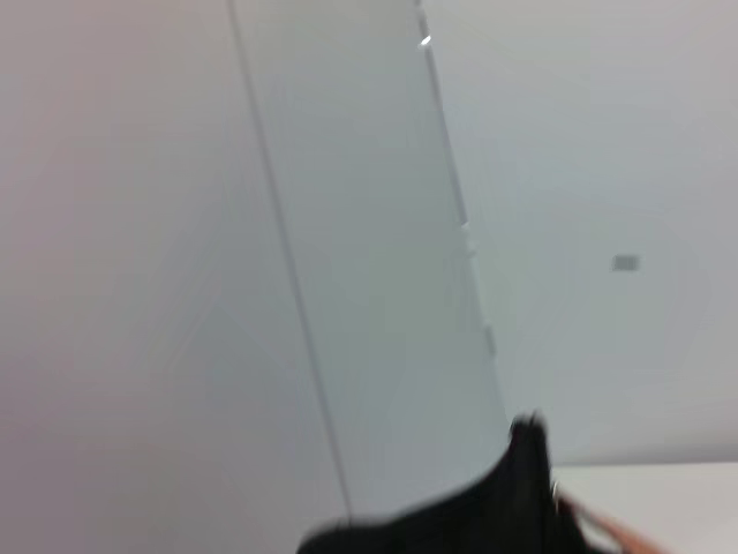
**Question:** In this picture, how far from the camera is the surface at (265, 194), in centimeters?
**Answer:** Around 63.2 cm.

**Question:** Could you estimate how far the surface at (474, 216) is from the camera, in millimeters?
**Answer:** Around 1003 mm.

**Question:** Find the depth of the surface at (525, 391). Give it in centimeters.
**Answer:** Around 101.3 cm.

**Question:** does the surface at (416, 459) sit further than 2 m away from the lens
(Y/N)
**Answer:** N.

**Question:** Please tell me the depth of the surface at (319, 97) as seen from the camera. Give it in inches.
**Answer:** Around 28.6 in.

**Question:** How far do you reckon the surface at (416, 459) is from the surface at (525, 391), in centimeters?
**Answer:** Around 27.8 cm.

